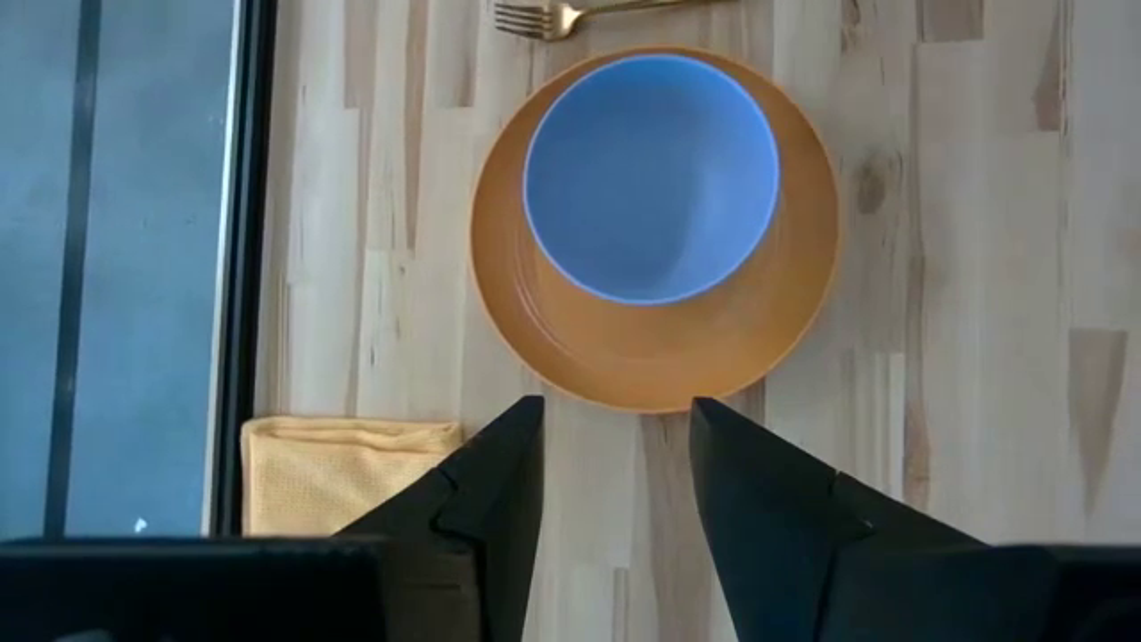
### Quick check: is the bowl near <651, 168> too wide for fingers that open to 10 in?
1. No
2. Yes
1

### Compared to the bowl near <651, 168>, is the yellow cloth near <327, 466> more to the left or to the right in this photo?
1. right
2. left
2

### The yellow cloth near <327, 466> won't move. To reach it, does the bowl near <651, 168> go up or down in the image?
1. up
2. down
2

